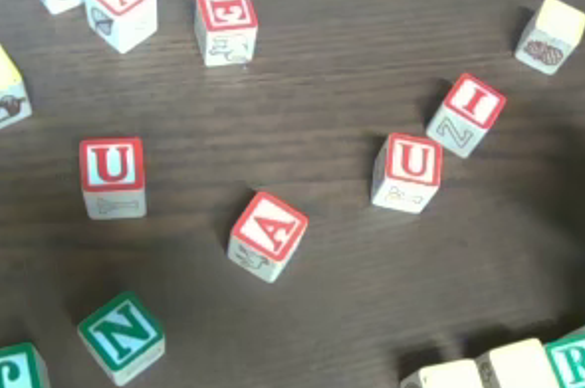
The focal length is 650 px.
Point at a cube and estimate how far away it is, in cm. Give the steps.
Pixel: (268, 234)
Opposite edges: (244, 268), (286, 204)
Apparent size = √((286 − 244)² + (268 − 204)²) = 77 px
True size ≈ 4.0 cm
Depth = focal length × true size ÷ apparent size = 650 × 4.0 ÷ 77 = 33.8 cm
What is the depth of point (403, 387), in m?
0.32
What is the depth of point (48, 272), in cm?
32.3
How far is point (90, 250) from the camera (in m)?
0.33
